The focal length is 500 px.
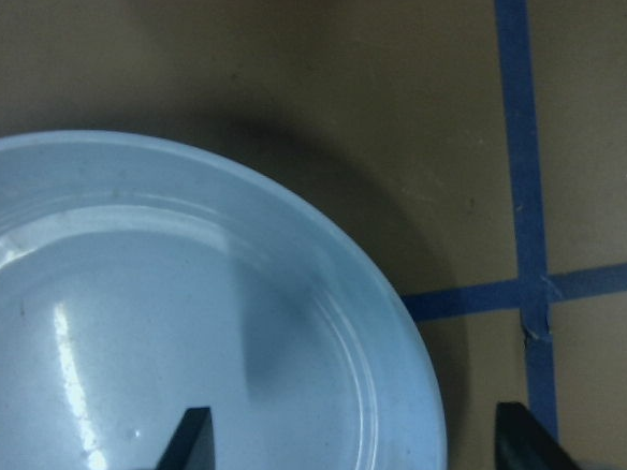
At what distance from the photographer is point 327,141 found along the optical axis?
15.7 centimetres

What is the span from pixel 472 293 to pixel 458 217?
26 mm

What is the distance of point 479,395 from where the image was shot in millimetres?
172

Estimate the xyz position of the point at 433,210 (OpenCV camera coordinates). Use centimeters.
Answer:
(3.9, -0.8, 16.1)

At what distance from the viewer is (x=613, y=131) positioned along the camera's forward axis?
6.23 inches

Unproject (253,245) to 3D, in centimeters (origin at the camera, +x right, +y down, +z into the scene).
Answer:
(-1.8, 0.3, 15.4)

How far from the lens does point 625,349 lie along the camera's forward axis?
0.559ft

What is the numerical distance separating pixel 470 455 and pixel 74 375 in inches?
5.47

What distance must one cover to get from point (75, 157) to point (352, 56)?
0.086m

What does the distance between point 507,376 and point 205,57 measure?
5.71 inches

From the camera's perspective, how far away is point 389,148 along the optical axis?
157 mm

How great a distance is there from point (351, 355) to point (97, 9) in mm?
133

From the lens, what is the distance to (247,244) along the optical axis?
154 mm

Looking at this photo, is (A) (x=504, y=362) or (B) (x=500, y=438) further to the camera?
(A) (x=504, y=362)

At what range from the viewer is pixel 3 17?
5.84 inches

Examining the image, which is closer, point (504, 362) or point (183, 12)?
point (183, 12)

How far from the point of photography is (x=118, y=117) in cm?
15.4

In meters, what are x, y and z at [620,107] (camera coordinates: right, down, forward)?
(0.098, -0.041, 0.157)

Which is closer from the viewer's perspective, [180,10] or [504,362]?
[180,10]

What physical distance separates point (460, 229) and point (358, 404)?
0.068 m

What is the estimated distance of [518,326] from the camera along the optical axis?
0.552 ft
